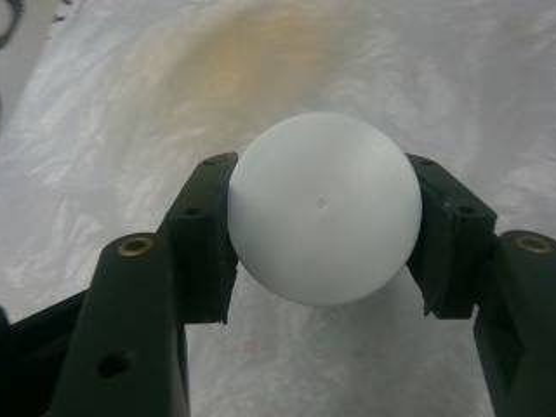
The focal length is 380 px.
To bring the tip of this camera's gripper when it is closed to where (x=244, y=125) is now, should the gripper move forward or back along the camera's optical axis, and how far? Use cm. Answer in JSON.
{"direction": "forward", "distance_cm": 7.0}

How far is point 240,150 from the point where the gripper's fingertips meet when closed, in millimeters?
73

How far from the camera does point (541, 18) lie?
15.4 centimetres

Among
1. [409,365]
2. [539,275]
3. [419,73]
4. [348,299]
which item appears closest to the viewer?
[539,275]

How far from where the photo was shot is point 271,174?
94mm

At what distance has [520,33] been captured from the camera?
0.154 metres

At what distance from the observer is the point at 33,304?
0.555 feet

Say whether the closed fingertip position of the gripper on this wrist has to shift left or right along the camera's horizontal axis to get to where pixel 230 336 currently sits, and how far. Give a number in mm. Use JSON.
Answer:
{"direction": "left", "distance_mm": 27}

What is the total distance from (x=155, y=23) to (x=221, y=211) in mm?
191

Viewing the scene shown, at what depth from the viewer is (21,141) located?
218 millimetres

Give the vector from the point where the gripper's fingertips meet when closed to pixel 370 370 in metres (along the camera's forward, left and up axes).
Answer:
(0.010, -0.019, -0.056)

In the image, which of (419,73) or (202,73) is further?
(202,73)

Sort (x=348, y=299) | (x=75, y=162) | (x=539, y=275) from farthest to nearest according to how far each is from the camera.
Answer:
1. (x=75, y=162)
2. (x=348, y=299)
3. (x=539, y=275)

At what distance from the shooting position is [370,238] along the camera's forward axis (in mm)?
88

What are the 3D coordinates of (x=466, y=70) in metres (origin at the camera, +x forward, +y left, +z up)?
(0.154, -0.079, 0.058)

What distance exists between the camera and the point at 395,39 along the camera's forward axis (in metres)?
0.173

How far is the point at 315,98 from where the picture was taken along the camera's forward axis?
172 mm

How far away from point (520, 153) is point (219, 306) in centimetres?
11.9

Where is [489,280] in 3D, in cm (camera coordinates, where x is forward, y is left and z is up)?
(7.4, -4.3, -1.5)

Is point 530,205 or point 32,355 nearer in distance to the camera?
point 32,355

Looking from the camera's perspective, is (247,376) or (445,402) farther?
(247,376)

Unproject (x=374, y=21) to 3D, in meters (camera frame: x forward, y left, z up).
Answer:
(0.182, -0.047, 0.091)

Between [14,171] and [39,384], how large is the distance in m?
0.183

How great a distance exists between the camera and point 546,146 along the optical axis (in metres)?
0.130

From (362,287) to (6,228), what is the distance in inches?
7.51

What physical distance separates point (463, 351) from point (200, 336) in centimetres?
8.9
